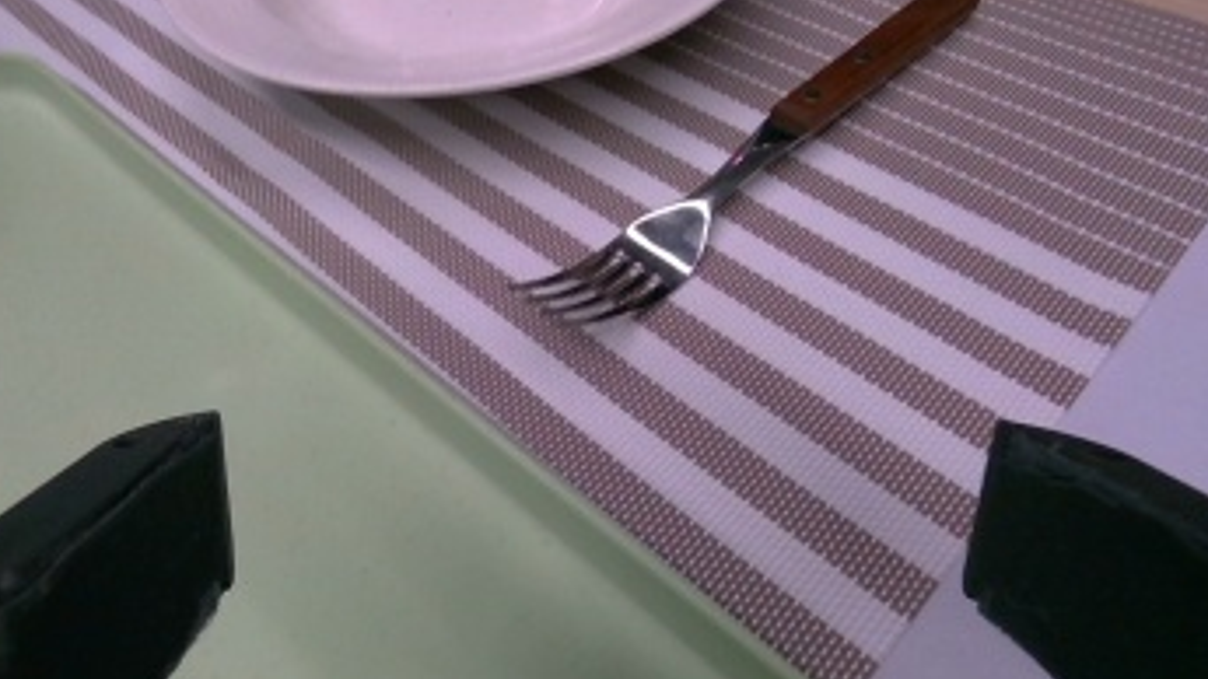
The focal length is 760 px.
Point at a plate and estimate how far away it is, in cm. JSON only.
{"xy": [334, 26], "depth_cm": 27.1}
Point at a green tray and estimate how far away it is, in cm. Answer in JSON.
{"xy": [456, 649], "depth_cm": 15.3}
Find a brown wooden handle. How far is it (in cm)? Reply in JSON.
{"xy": [936, 12], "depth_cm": 24.6}
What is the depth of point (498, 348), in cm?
19.7
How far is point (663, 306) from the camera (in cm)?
20.1
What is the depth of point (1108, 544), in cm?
7.0
